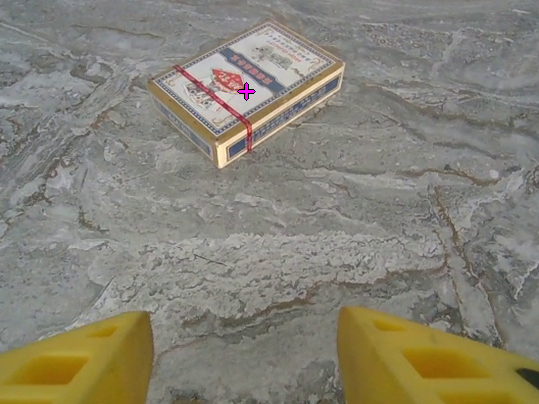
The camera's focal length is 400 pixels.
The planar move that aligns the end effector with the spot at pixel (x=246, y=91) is 0.2 cm to the right and 2.6 cm up.
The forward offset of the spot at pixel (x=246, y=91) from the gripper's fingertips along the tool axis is 12.8 cm.
